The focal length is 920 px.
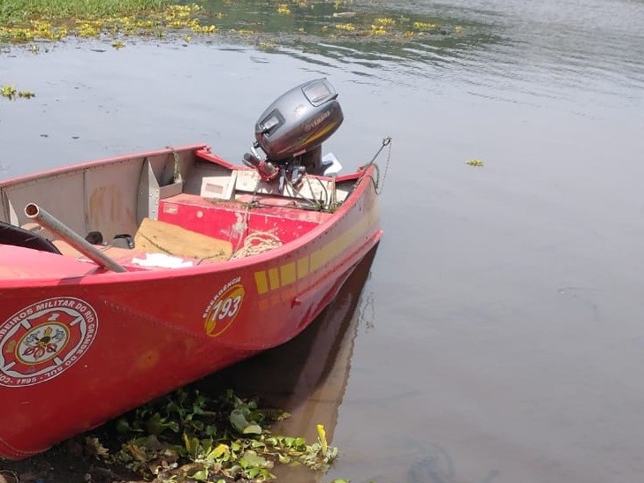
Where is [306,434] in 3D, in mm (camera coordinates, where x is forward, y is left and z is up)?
(5137, 90, -1086)

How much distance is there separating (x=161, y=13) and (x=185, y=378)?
54.8 feet

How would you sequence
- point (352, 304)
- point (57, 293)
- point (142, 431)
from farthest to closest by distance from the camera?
point (352, 304) → point (142, 431) → point (57, 293)

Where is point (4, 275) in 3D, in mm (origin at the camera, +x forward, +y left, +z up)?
(3731, 1304, -138)

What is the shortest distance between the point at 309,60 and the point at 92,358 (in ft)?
41.8

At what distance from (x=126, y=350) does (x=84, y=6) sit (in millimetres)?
16309

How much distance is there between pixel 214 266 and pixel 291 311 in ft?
4.07

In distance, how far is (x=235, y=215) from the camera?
672 cm

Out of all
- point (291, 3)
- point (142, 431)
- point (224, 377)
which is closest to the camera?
point (142, 431)

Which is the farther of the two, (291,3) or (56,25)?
(291,3)

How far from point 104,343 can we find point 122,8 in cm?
1701

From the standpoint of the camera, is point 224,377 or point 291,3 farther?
point 291,3

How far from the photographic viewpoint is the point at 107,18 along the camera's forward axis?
61.7ft

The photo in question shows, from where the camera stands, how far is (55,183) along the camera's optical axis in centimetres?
570

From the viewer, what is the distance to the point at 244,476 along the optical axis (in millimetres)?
4476

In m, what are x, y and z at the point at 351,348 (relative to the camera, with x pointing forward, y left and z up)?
(6.46, -0.20, -0.75)

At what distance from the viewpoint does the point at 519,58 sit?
57.6 ft

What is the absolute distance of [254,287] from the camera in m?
4.94

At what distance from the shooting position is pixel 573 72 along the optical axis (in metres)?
16.5

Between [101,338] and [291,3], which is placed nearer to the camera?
[101,338]

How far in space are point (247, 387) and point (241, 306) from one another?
828 mm

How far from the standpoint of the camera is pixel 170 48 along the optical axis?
1674 centimetres

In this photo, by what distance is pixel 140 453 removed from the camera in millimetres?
4351
